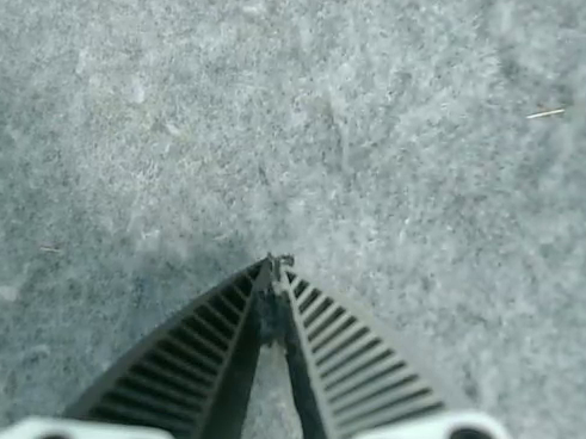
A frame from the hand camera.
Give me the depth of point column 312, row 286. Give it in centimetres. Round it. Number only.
12
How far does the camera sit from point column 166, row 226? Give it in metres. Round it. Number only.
0.15
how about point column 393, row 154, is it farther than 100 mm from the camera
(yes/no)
Yes
